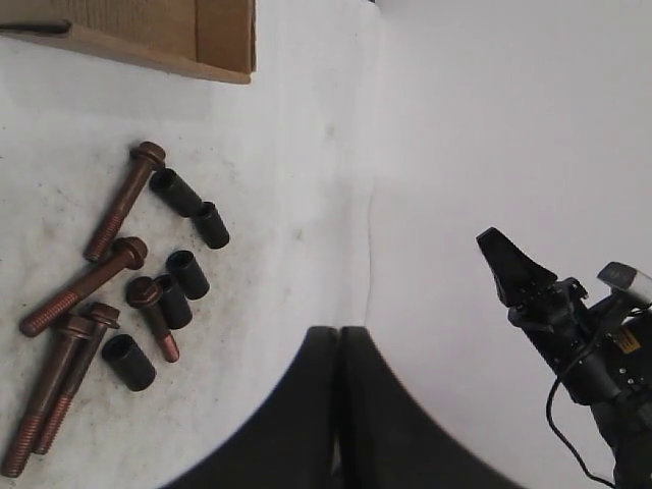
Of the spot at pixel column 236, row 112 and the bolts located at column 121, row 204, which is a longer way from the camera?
The spot at pixel column 236, row 112, I'd say.
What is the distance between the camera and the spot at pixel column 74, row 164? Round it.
Somewhere near 25 centimetres.
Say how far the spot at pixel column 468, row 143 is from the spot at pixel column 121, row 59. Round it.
Roughly 55 centimetres.
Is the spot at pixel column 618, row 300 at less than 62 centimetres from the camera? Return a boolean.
true
